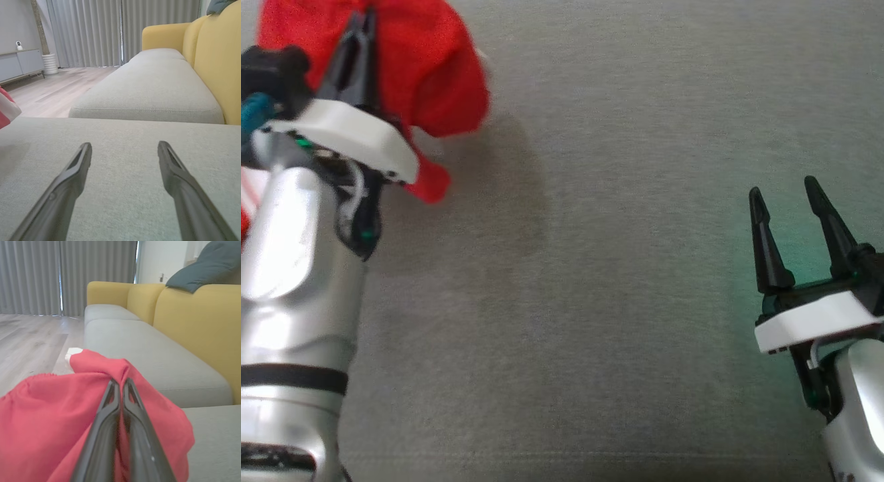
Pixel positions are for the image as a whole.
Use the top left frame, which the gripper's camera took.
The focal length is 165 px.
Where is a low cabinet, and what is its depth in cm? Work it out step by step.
Position in the image: (15, 64)
Edge pixels: (11, 52), (16, 78)
Span in the image = sqrt((16 - 11)**2 + (78 - 52)**2) = 26 px
Real span ~ 35.8 cm
Distance = focal length * real span / span in the image = 165 * 35.8 / 26 = 227.2 cm
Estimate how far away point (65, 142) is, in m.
0.305
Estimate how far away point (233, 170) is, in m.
0.213
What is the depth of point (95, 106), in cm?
59.3
